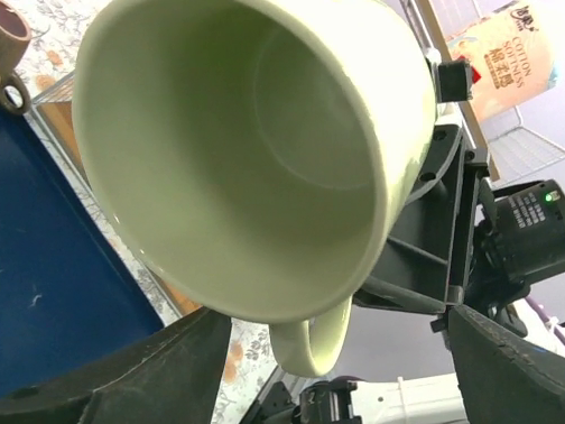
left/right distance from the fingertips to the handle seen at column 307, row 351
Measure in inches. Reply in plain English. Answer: 0.4 in to the left, approximately.
